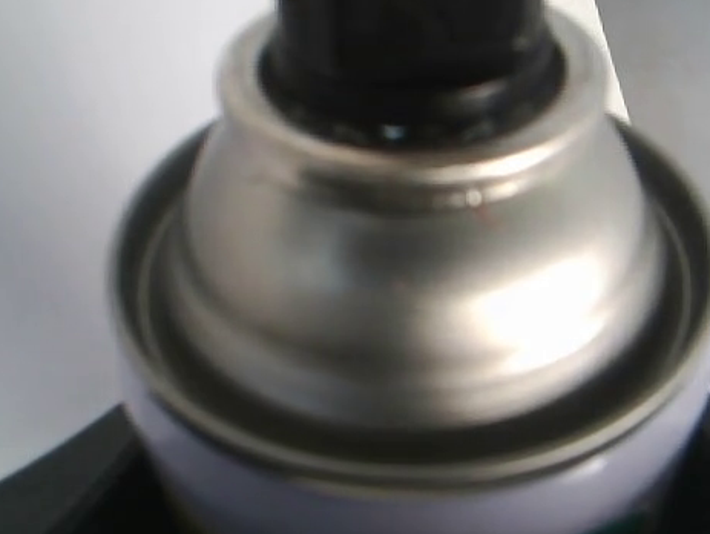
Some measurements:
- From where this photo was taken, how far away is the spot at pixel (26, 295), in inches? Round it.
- 7 inches.
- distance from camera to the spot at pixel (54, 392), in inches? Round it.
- 7 inches.
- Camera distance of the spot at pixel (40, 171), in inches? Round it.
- 7 inches.
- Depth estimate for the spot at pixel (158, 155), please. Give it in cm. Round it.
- 21 centimetres.
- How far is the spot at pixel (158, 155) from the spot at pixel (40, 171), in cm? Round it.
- 3 centimetres.
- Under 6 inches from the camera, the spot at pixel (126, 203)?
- No.
